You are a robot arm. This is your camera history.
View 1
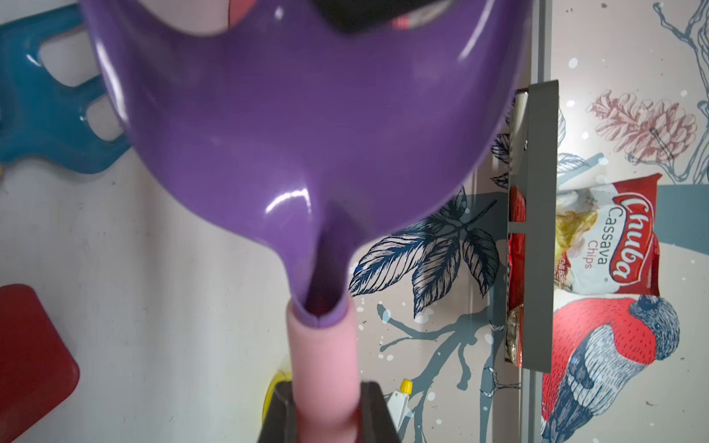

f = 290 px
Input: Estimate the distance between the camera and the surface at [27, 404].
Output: 12.4 centimetres.
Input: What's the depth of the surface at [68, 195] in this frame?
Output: 15.4 centimetres.
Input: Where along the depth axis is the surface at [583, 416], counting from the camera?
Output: 56.7 centimetres.
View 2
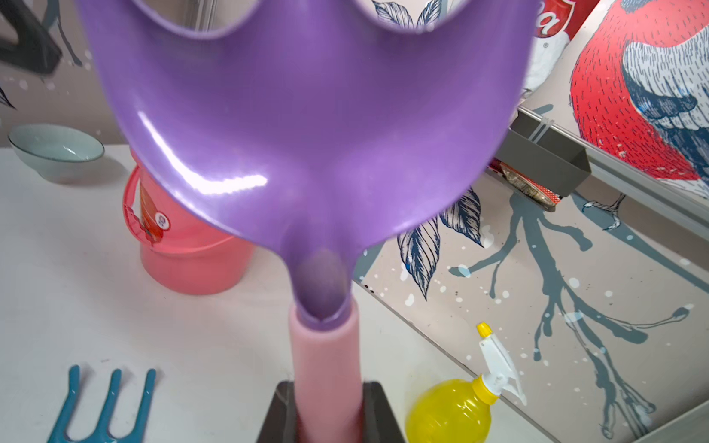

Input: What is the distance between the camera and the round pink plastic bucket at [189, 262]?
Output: 37.4 centimetres.
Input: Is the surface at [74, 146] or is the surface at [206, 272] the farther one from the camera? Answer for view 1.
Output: The surface at [206, 272].
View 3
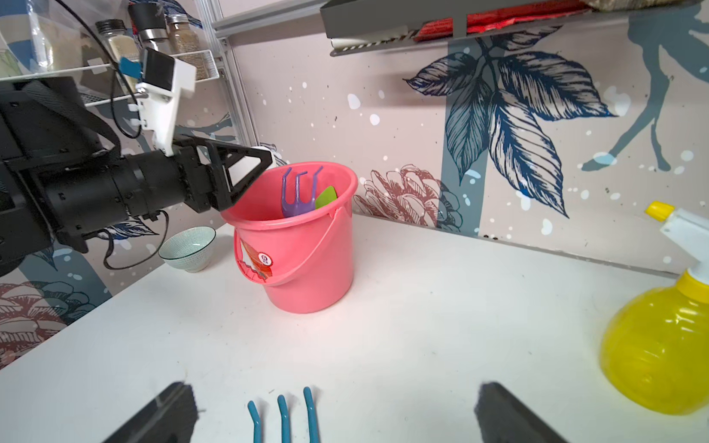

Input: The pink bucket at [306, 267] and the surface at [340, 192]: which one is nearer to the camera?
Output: The pink bucket at [306, 267].
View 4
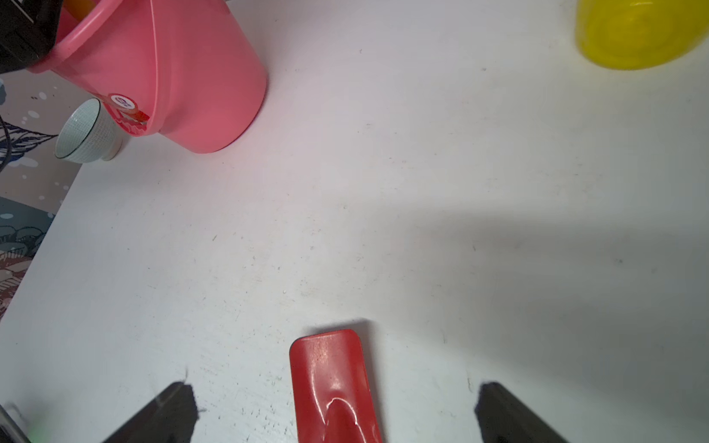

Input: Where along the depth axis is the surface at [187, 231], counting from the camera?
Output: 36.2 centimetres.
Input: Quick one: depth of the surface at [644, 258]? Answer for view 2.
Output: 50.8 centimetres.
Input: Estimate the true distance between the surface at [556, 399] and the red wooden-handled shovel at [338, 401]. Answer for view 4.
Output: 14.6 centimetres.
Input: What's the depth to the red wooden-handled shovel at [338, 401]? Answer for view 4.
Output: 22.2 centimetres.
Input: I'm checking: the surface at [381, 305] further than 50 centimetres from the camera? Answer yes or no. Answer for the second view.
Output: Yes.
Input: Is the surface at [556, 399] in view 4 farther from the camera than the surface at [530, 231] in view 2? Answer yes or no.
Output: No.
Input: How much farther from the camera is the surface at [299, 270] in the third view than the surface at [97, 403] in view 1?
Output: 21.7 centimetres.
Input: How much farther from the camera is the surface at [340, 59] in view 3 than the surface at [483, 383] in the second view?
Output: 26.2 centimetres.
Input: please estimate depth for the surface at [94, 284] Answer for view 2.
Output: 35.8 centimetres.
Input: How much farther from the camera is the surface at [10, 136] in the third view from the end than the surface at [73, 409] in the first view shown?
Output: 25.2 centimetres.
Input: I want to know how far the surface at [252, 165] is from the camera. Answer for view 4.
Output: 36.1 centimetres.
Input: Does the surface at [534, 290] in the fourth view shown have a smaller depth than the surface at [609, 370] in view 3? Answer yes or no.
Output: Yes.
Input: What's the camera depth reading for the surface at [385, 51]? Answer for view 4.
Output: 34.6 centimetres.
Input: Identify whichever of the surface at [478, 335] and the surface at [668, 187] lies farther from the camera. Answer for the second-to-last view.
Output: The surface at [668, 187].
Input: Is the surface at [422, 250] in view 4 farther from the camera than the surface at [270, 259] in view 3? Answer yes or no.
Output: No.
